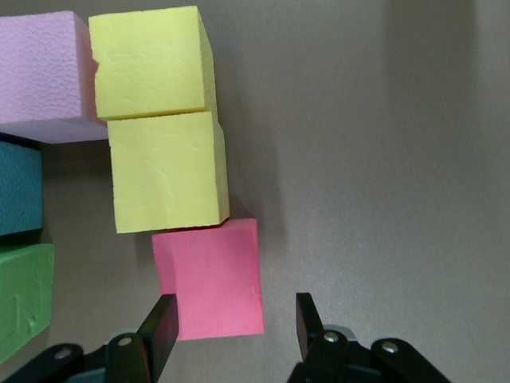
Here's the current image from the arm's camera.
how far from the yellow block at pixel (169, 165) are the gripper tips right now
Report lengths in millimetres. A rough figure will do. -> 84 millimeters away.
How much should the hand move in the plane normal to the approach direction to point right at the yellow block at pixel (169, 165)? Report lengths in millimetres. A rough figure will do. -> Move the gripper 38 millimeters left and 73 millimeters up.
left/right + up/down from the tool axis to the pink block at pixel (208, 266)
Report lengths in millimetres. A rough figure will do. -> I'd say 16 millimeters left and 18 millimeters up.
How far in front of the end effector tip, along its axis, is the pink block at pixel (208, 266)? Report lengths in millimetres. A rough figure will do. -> I'd say 8 millimeters.
